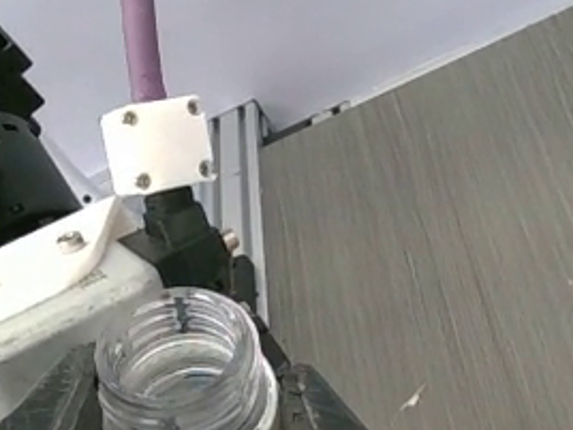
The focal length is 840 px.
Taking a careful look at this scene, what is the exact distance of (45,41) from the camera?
0.79 m

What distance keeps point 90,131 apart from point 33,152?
0.62 metres

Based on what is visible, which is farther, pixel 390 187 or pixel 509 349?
pixel 390 187

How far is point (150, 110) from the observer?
16.9cm

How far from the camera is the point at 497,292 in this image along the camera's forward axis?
0.57 meters

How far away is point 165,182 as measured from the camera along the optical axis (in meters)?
0.17

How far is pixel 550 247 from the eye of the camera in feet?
1.89

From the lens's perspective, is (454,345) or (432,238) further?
(432,238)

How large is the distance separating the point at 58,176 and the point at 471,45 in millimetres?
603

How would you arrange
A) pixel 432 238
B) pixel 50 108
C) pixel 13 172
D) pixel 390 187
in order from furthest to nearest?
1. pixel 50 108
2. pixel 390 187
3. pixel 432 238
4. pixel 13 172

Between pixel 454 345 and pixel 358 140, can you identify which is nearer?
pixel 454 345

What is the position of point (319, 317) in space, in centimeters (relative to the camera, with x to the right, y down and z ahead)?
(2.4, 7.8, 63.4)

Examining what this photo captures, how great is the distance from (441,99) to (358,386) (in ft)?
0.90

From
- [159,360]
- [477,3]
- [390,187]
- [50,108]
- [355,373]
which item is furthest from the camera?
[50,108]

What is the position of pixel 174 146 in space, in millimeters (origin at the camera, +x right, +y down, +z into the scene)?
(-23, -14, 170)

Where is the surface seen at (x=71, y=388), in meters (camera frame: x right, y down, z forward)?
(-0.031, 0.025, 0.118)

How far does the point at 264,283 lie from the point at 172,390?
0.54 m

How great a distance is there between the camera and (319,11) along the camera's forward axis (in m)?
0.79

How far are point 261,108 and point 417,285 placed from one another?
1.060 ft

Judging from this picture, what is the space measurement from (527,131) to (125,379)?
1.841 ft

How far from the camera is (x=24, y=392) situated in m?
0.15

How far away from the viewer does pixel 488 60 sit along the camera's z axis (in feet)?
2.39

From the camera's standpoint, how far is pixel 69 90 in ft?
2.73
